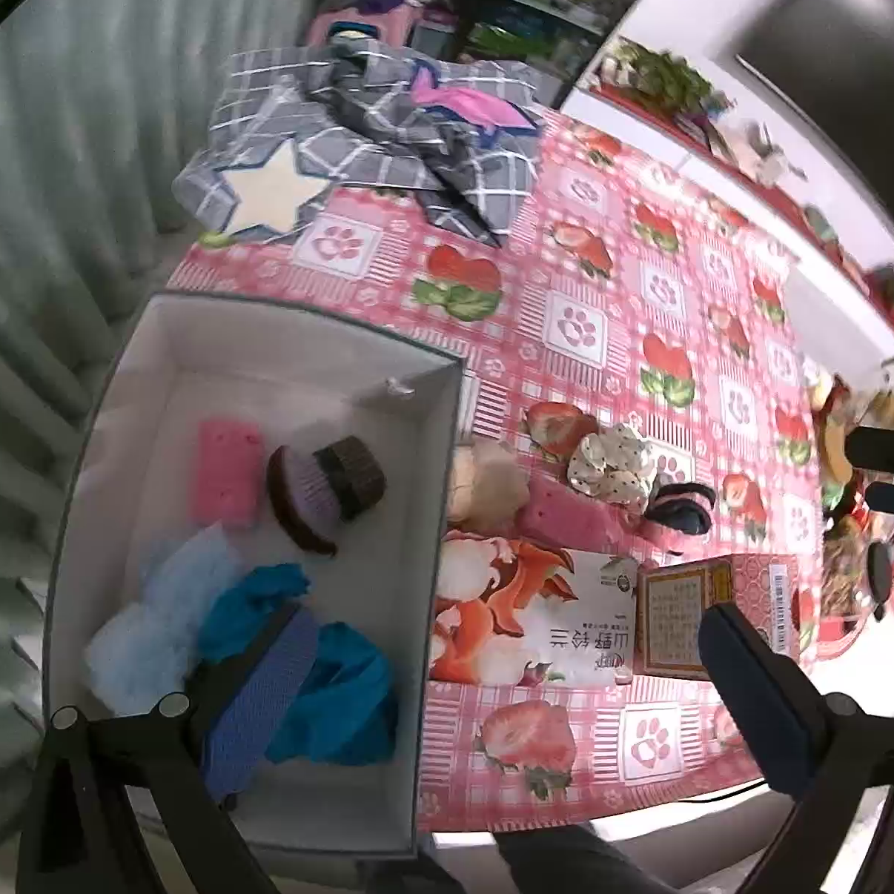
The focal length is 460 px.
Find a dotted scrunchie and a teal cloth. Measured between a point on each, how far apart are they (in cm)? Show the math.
Dotted scrunchie: at (611, 464), depth ≈ 35.9 cm
Teal cloth: at (341, 697), depth ≈ 19.3 cm
Offset across the image ≈ 20.2 cm
Depth offset = 35.9 - 19.3 = 16.6 cm
Total distance = √(offset across the image² + depth offset²) = √(20.2² + 16.6²) = 26.1 cm
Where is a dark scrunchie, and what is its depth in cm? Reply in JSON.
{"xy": [682, 505], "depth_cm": 36.9}
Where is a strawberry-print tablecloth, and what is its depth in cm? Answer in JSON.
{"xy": [593, 282], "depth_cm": 46.9}
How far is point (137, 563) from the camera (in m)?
0.226
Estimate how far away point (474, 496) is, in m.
0.303
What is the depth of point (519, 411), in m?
0.384
